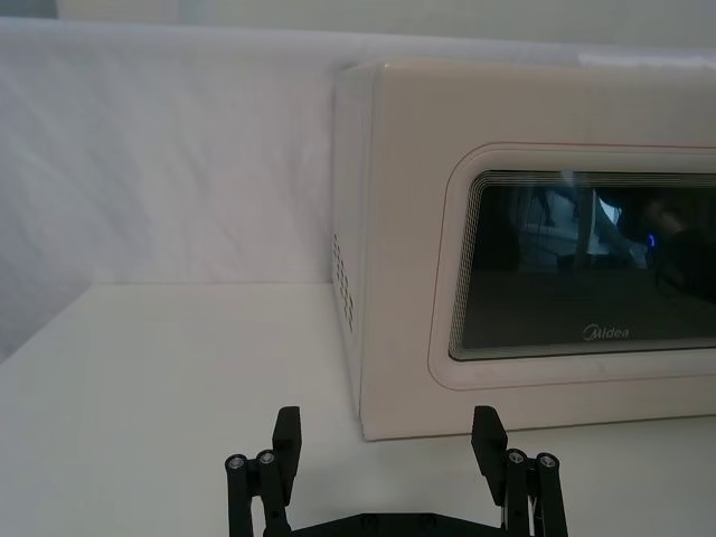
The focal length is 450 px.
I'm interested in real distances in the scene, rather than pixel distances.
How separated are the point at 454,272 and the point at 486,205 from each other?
42mm

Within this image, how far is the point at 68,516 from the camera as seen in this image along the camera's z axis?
0.246 meters

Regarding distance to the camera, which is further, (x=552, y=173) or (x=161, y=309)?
(x=161, y=309)

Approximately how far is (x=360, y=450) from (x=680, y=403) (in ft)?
0.789

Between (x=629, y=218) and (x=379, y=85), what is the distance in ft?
0.568

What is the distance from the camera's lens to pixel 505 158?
0.764ft

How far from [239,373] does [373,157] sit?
0.238 meters

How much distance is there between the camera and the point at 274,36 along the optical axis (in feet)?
1.494

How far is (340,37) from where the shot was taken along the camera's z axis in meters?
0.464

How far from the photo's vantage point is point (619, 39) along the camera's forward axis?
621mm

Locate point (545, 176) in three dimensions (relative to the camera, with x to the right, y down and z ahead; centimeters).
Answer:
(10.1, -5.1, 24.4)

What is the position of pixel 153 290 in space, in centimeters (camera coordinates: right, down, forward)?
(-25.0, 2.6, 52.9)

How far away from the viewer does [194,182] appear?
0.505 m

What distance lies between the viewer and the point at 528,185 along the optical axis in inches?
9.68

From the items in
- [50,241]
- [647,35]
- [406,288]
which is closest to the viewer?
[406,288]

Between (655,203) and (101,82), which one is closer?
(655,203)

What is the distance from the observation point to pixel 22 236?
50.2 cm

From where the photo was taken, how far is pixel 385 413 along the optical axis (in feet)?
0.953

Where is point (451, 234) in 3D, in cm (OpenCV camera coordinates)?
(5.0, -1.9, 24.7)

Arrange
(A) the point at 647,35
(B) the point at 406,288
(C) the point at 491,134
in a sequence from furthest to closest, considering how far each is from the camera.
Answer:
1. (A) the point at 647,35
2. (B) the point at 406,288
3. (C) the point at 491,134

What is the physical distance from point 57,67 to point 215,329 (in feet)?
1.005

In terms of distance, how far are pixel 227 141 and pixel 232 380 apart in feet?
0.878
